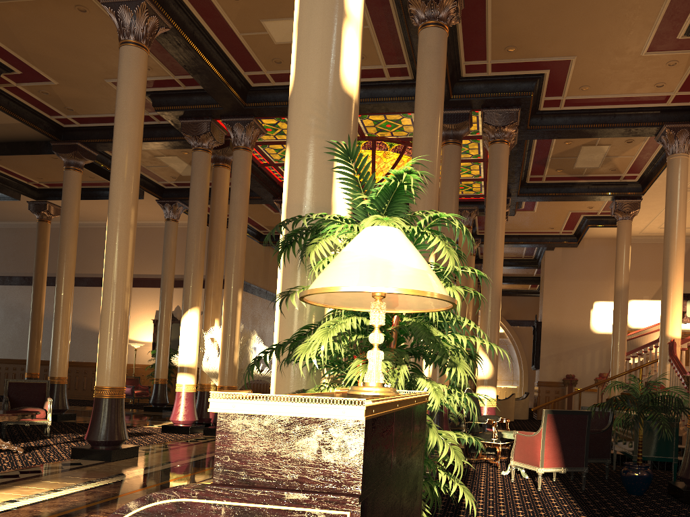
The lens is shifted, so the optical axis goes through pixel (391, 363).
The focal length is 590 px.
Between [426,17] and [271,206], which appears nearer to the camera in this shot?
[426,17]

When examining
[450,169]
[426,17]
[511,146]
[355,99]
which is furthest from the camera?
[511,146]

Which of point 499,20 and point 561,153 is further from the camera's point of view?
point 561,153

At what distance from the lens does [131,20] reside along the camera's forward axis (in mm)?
7517

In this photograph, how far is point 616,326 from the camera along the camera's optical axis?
1458cm

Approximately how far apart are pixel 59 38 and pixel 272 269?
13.7 meters

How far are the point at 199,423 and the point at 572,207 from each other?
11.5 m

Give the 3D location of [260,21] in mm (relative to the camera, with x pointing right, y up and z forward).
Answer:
(-1939, 4882, 8381)

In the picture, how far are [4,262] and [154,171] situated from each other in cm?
1043

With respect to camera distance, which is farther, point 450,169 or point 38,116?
point 38,116

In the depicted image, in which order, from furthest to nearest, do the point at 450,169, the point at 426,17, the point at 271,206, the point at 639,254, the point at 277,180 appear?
the point at 639,254
the point at 271,206
the point at 277,180
the point at 450,169
the point at 426,17

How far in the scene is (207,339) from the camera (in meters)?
11.4

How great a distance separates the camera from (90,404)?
18350 mm

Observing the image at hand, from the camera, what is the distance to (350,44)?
112 inches

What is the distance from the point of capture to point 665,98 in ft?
33.1

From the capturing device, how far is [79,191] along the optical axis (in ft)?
41.4

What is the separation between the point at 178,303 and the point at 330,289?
20.2m

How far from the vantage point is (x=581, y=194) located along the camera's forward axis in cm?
1445

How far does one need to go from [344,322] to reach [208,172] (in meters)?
10.3

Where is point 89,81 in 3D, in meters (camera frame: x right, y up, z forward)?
(-5.40, 4.97, 10.36)

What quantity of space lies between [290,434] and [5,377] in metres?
24.5

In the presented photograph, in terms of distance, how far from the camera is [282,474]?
0.89 metres

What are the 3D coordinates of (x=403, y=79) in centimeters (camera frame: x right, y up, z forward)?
(14, 473, 975)
